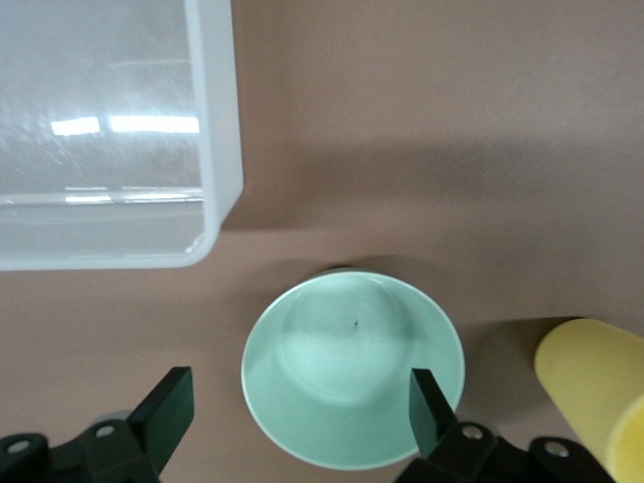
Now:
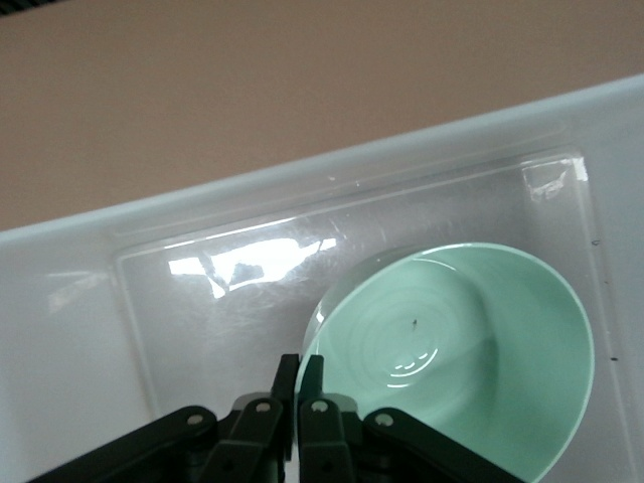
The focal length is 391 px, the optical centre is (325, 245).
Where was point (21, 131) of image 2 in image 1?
out of view
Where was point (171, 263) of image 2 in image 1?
out of view
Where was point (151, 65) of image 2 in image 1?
out of view
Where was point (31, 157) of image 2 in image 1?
out of view
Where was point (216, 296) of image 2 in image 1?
out of view
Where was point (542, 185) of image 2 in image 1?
out of view
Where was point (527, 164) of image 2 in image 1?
out of view
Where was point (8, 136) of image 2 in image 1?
out of view
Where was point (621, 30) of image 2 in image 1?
out of view
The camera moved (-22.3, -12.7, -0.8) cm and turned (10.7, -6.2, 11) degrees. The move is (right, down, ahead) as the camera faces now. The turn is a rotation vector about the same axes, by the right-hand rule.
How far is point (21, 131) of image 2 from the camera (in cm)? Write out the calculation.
In image 1: out of view, so can't triangulate
Depth by eye ≈ 24.9 cm
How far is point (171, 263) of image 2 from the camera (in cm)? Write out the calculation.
In image 1: out of view, so can't triangulate
Depth by eye ≈ 24.5 cm
